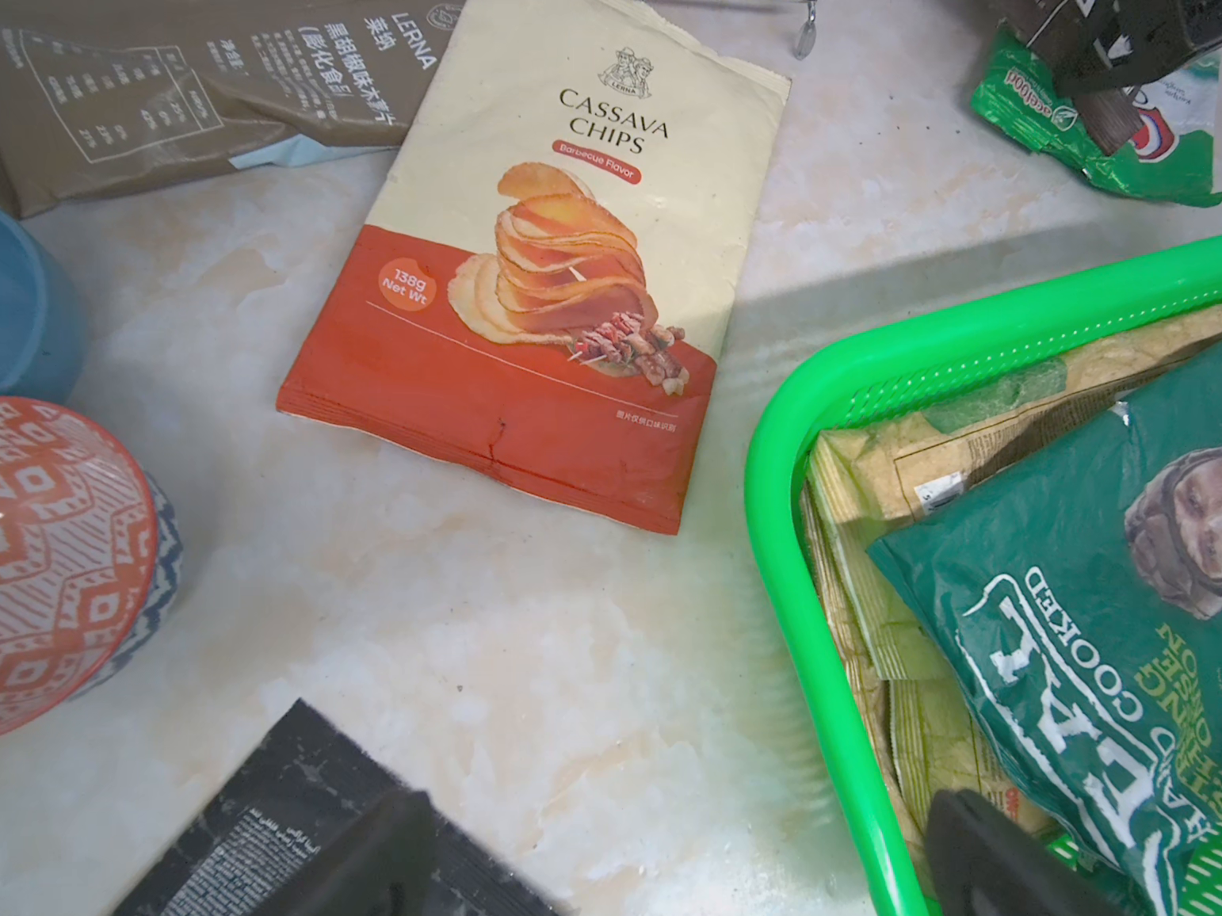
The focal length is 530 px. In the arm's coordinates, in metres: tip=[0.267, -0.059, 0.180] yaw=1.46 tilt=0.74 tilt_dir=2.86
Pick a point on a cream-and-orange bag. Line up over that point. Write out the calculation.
Cream-and-orange bag: at (516, 338)
Going straight down, the gripper lands at: (609, 709)
Offset right in the picture ≈ -0.051 m
Offset up in the picture ≈ 0.167 m
Picture right, in the arm's axes = (cos(yaw), sin(yaw)) = (cos(1.46), sin(1.46)) = (0.111, 0.994)
Picture up, in the arm's axes = (-sin(yaw), cos(yaw)) = (-0.994, 0.111)
Move = offset right · picture right + offset up · picture up = -0.051 · (0.111, 0.994) + 0.167 · (-0.994, 0.111) = (-0.172, -0.032) m
Target = tip + move = (0.267, -0.059) + (-0.172, -0.032) = (0.095, -0.091) m
Distance to move = √((-0.172)² + (-0.032)²) = 0.175 m
Lined up already (within 0.02 m)? 0.175 ≥ 0.02, so no
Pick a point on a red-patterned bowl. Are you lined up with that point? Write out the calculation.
Red-patterned bowl: at (62, 497)
Going straight down, the gripper lands at: (609, 709)
Offset right in the picture ≈ -0.199 m
Offset up in the picture ≈ 0.077 m
Picture right, in the arm's axes = (cos(yaw), sin(yaw)) = (cos(1.46), sin(1.46)) = (0.111, 0.994)
Picture up, in the arm's axes = (-sin(yaw), cos(yaw)) = (-0.994, 0.111)
Move = offset right · picture right + offset up · picture up = -0.199 · (0.111, 0.994) + 0.077 · (-0.994, 0.111) = (-0.099, -0.189) m
Target = tip + move = (0.267, -0.059) + (-0.099, -0.189) = (0.168, -0.248) m
Distance to move = √((-0.099)² + (-0.189)²) = 0.213 m
Lined up (within 0.02 m)? 0.213 ≥ 0.02, so no
